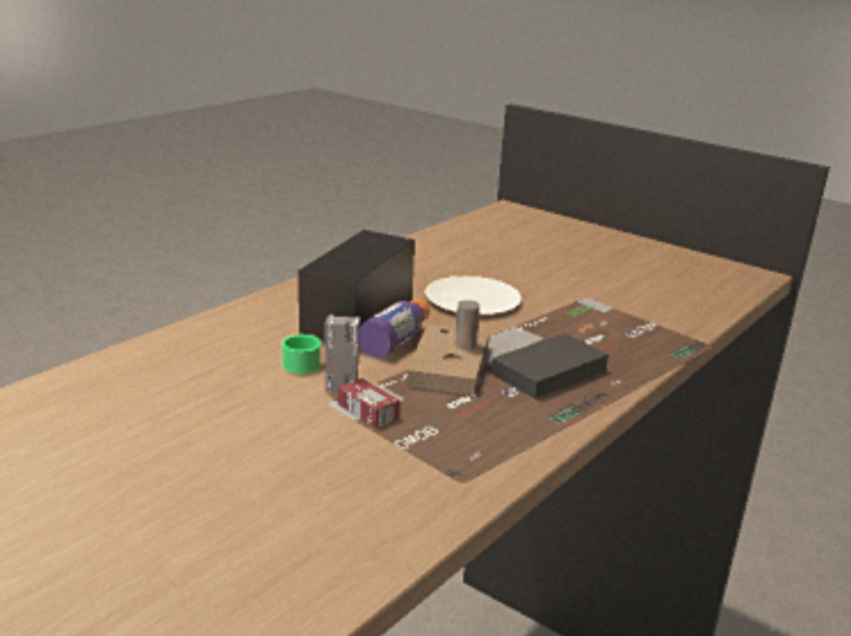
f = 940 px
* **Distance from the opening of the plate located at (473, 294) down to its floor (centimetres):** 0.7
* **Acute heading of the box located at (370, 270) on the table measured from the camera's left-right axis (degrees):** 67
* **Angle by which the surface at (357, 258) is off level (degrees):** 0
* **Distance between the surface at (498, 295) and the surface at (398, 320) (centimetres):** 23.5
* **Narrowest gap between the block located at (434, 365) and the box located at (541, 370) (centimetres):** 1.2
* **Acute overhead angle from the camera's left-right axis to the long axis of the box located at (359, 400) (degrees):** 46
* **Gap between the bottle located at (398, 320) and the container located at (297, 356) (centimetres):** 5.2
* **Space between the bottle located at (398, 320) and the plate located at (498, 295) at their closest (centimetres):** 5.2
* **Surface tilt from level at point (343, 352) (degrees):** 89
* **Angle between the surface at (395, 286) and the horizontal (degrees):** 90
